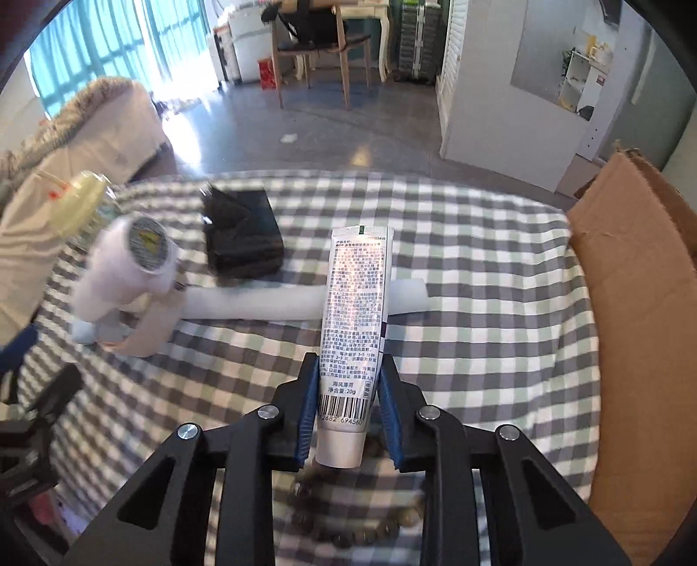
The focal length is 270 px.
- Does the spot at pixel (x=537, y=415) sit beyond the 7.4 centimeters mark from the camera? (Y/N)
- Y.
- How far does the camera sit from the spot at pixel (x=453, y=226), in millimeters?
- 175 millimeters.
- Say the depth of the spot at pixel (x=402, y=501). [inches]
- 4.1 inches.
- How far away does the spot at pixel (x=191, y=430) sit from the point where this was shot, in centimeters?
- 6.1 centimeters.
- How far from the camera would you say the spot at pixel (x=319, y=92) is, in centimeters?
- 146.9 centimeters.
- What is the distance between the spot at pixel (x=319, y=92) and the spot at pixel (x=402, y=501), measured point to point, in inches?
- 79.7 inches.
